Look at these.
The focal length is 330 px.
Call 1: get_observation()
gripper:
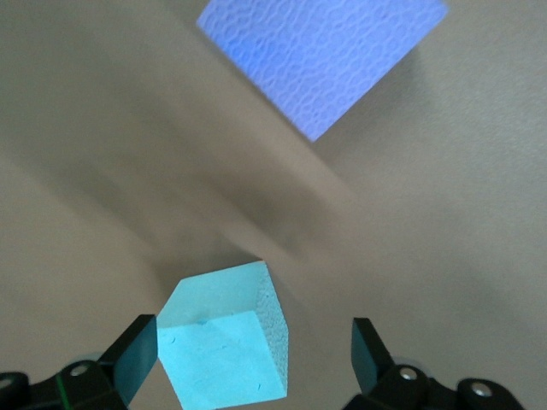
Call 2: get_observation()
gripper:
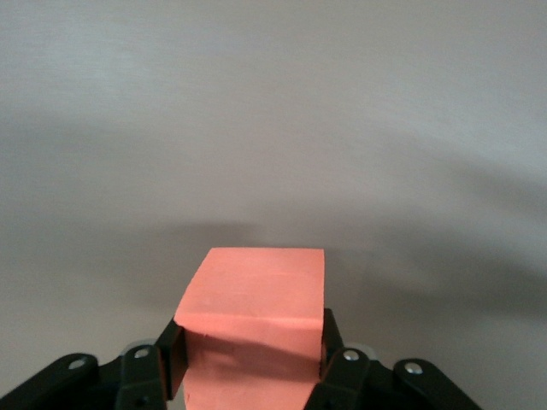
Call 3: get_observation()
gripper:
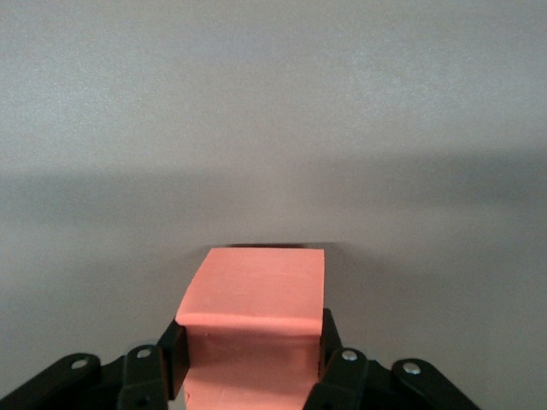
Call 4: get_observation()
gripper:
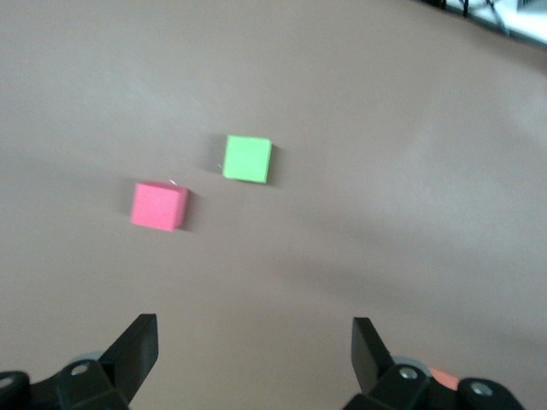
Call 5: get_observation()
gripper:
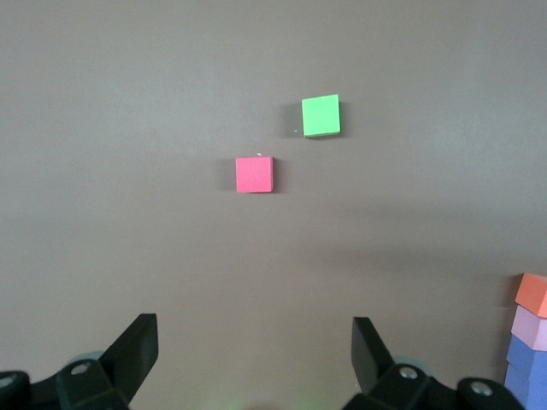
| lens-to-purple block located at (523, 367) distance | 60.8 cm |
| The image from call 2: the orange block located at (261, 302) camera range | 13.5 cm |
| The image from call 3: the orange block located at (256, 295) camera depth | 14.5 cm |
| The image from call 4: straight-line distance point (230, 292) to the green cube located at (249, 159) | 23.3 cm |
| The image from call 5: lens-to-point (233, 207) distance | 64.0 cm |
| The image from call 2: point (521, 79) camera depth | 23.6 cm |
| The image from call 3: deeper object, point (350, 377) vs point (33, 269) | Point (33, 269) |
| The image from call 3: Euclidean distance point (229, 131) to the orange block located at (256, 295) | 9.0 cm |
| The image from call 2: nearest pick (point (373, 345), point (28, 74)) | Point (28, 74) |
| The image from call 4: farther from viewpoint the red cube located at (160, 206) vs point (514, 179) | Point (514, 179) |
